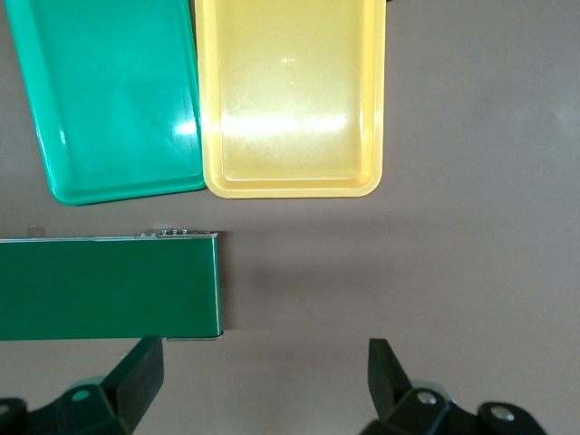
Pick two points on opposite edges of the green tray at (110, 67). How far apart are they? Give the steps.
Physical size ≈ 24.4 cm
Opposite edges: (30, 103), (197, 84)
Size in the image = √((197 - 30)² + (103 - 84)²) = 168 px
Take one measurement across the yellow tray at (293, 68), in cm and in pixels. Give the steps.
Physical size ≈ 26.3 cm
Opposite edges: (200, 98), (382, 98)
Size in the image = 382 - 200 = 182 px
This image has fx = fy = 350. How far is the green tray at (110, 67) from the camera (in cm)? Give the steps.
Distance from the camera = focal length × physical size / size in the image = 350 × 24.4 / 168 = 50.8 cm
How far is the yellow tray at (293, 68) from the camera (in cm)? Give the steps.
Distance from the camera = focal length × physical size / size in the image = 350 × 26.3 / 182 = 50.6 cm
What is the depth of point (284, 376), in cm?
60.4
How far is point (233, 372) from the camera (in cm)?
60.3
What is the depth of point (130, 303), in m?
0.508
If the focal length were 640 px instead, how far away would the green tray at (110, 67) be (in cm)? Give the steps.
Distance from the camera = focal length × physical size / size in the image = 640 × 24.4 / 168 = 93.0 cm
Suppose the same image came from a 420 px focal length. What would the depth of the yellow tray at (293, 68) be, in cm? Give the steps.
Distance from the camera = focal length × physical size / size in the image = 420 × 26.3 / 182 = 60.7 cm
